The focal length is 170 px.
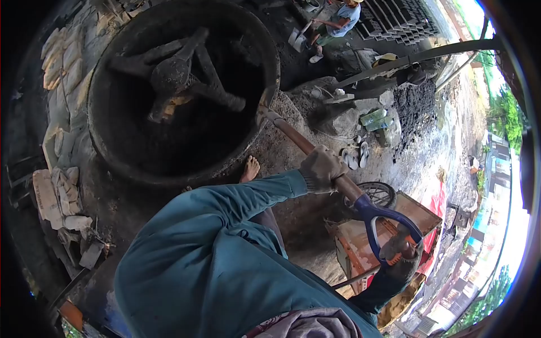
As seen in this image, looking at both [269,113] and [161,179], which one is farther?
[161,179]

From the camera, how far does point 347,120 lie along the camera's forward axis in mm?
1292

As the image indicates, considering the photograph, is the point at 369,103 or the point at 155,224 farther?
the point at 369,103

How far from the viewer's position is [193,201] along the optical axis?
0.299 metres

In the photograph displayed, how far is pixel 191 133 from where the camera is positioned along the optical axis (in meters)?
1.568

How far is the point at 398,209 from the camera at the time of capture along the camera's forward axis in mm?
1154

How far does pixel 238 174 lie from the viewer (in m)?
1.279

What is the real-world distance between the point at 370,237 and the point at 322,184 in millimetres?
171

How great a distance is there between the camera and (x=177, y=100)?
3.961 ft

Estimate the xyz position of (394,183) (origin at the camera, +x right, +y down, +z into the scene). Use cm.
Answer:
(172.1, 17.7, 191.9)

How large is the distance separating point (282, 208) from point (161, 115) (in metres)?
1.179

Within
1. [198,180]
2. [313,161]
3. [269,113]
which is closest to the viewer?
[313,161]

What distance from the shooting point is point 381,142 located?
1.446 meters

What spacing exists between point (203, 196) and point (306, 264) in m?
1.656

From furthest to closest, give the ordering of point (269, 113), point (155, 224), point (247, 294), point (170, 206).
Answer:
point (269, 113), point (170, 206), point (155, 224), point (247, 294)

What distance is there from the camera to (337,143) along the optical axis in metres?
1.394

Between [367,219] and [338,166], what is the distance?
140 mm

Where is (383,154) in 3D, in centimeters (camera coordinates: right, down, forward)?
(133.9, -18.6, 169.5)

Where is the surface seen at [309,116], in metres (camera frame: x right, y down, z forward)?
(0.359, -0.480, 1.454)

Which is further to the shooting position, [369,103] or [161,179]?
[369,103]

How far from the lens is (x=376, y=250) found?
29.4 cm

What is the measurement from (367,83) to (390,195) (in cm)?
125.6

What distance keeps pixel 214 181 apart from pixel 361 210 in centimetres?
109.0
